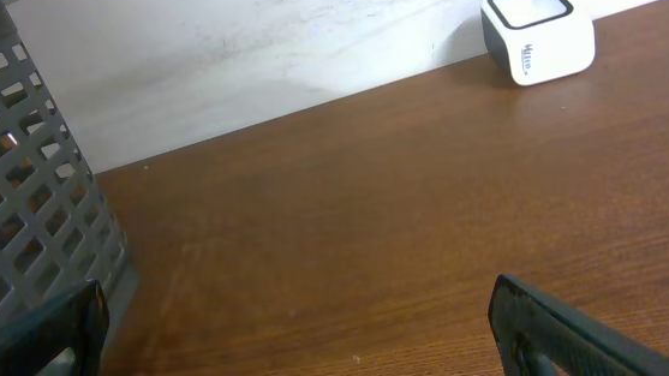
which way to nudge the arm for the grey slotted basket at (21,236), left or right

Left!

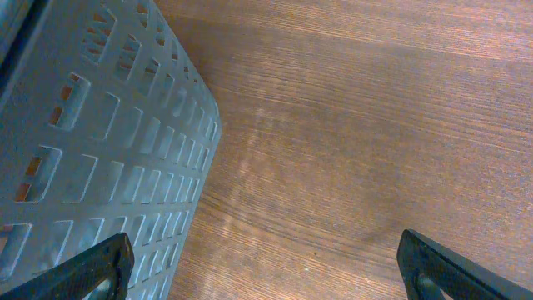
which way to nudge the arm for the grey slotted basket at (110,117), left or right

Left!

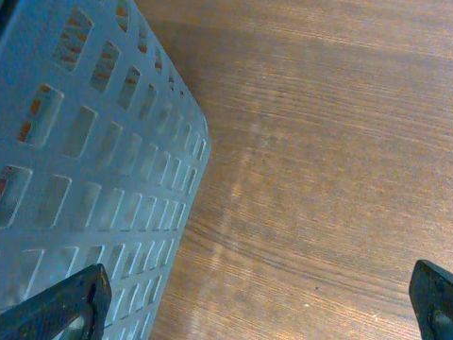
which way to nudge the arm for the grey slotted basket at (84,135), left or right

Left!

